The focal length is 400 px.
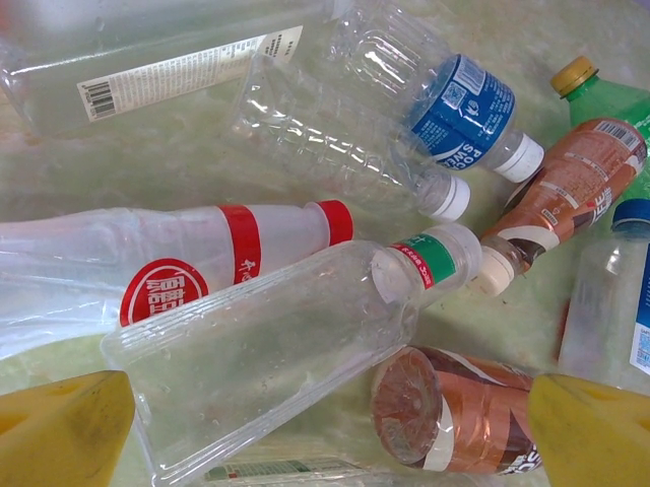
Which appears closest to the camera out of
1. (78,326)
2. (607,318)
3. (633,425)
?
(633,425)

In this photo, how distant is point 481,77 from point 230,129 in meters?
0.155

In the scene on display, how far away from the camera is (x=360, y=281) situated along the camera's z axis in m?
0.184

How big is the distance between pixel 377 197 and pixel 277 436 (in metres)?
0.144

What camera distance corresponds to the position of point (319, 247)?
0.703ft

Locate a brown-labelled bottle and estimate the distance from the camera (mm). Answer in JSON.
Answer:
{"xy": [469, 416], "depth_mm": 180}

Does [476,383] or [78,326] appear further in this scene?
[476,383]

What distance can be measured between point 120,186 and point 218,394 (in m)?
0.135

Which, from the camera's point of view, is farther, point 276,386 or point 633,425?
point 276,386

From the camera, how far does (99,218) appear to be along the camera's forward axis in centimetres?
16.2

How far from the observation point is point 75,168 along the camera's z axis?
21.0 centimetres

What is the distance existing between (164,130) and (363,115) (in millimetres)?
116

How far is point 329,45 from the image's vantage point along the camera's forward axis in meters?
0.241

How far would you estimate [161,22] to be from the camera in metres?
0.193

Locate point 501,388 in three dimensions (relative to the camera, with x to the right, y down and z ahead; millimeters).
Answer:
(87, 72, 196)

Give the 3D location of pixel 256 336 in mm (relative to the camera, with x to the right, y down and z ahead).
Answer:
(-26, 36, 152)

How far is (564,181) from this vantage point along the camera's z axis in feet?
0.866

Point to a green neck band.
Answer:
(439,258)

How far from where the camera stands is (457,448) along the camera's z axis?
17.8cm
